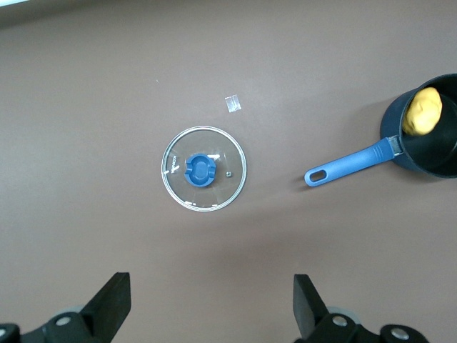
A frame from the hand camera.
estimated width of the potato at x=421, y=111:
53 millimetres
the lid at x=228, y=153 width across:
173 millimetres
